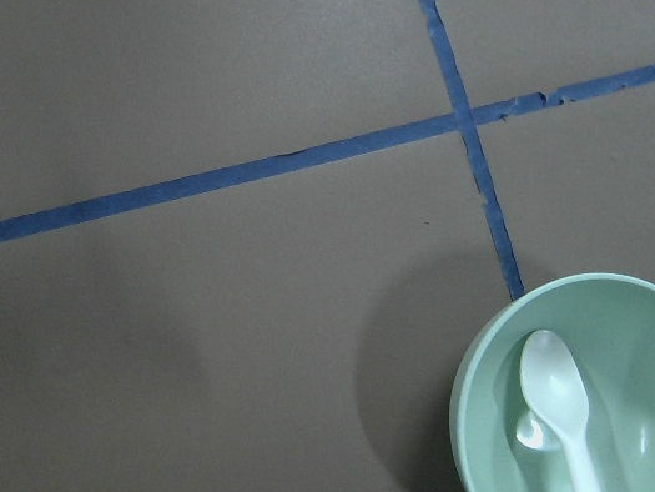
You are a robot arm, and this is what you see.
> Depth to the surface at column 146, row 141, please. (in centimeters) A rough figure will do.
Estimated at 29 centimeters.
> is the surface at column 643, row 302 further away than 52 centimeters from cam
No
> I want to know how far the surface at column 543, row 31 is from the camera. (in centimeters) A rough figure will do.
33 centimeters.
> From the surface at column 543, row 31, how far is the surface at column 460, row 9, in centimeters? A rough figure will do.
About 5 centimeters apart.
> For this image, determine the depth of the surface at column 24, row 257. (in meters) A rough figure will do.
About 0.27 meters.
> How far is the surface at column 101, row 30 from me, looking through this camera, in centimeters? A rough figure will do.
That's 29 centimeters.
